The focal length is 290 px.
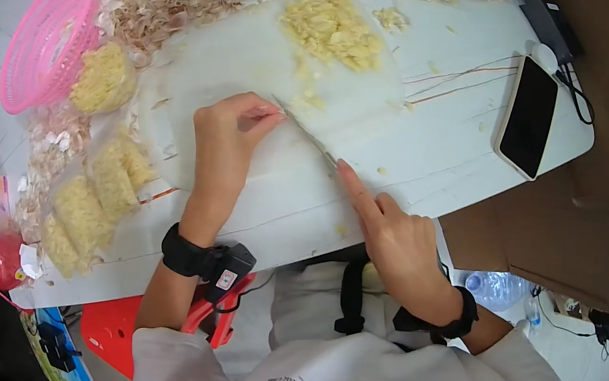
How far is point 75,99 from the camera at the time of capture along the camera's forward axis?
275 mm

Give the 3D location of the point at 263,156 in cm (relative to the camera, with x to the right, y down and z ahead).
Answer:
(-4.6, -3.8, 31.8)

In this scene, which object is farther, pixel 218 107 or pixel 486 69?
pixel 486 69

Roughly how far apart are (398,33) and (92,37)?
0.427m

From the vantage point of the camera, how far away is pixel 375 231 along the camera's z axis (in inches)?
9.52

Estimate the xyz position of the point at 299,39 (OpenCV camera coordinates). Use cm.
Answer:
(-0.4, -17.8, 30.8)

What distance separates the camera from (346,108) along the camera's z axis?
308 mm

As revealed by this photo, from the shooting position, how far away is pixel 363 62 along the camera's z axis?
0.991ft

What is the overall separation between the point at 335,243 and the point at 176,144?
21.8cm

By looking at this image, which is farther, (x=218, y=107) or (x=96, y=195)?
(x=96, y=195)

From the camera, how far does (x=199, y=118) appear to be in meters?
0.241

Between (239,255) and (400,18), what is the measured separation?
0.342 meters

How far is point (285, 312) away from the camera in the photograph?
1.375ft

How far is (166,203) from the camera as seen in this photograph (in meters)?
0.324

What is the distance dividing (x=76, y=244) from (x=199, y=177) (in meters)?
0.216

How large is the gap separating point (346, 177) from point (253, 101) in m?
0.114

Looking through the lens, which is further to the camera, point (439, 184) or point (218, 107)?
point (439, 184)

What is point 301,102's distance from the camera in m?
0.310

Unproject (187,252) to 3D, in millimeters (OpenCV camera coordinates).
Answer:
(-115, 62, 265)

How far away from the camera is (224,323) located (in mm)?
871

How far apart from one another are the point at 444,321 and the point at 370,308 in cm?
12.3
